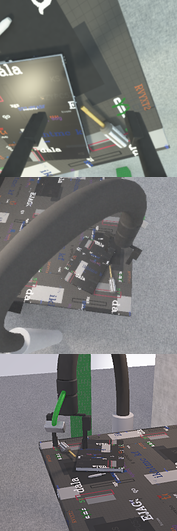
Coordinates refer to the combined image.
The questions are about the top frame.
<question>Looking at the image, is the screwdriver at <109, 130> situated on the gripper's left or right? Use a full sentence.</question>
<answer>Relative to the gripper, the screwdriver at <109, 130> is on the right.</answer>
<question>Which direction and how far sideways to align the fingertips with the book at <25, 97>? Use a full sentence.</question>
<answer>To be in line with the book at <25, 97>, the fingertips should slide 83 mm to the left.</answer>
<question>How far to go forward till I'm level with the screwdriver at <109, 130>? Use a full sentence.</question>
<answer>The along-axis distance from the fingertips to the screwdriver at <109, 130> works out to 37 mm.</answer>
